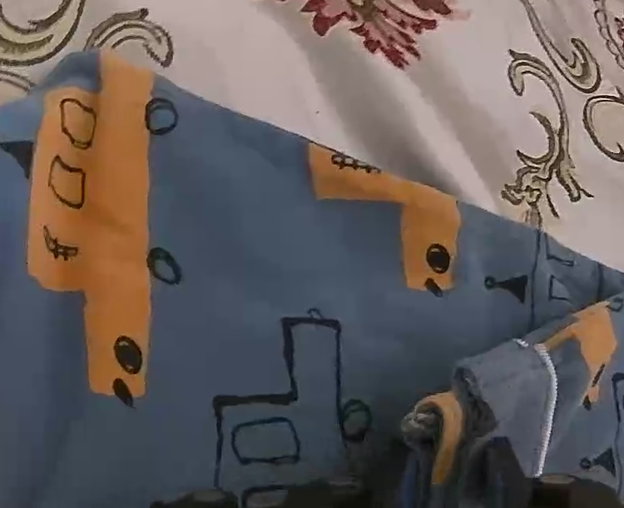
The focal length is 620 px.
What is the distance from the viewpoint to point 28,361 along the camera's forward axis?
123 mm

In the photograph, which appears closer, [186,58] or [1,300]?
[1,300]

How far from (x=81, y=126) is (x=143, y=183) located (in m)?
0.02

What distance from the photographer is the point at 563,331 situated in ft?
0.55

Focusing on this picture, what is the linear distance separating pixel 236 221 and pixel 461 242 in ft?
0.22

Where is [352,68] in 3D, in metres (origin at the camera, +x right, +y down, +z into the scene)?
(0.012, -0.062, 0.200)

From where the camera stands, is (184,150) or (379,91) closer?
(184,150)

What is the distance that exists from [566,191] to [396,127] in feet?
0.26

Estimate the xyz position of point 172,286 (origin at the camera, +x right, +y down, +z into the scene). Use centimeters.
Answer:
(-3.3, 0.7, 14.5)

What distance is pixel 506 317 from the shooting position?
0.17m

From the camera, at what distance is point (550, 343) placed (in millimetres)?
165

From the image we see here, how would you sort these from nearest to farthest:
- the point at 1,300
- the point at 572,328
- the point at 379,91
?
1. the point at 1,300
2. the point at 572,328
3. the point at 379,91

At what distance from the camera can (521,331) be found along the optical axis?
0.17 m

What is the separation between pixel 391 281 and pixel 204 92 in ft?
0.25

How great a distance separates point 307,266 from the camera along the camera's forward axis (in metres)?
0.16

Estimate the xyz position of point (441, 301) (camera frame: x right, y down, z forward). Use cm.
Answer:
(3.6, 1.3, 17.1)

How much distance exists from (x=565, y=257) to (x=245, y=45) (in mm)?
124

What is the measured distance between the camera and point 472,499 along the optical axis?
125 millimetres

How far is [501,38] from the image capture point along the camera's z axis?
249 mm

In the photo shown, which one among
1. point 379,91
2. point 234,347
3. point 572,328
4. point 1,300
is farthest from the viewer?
point 379,91

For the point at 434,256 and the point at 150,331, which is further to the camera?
the point at 434,256

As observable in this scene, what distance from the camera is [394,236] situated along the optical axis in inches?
6.80

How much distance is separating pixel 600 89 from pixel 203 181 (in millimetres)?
209
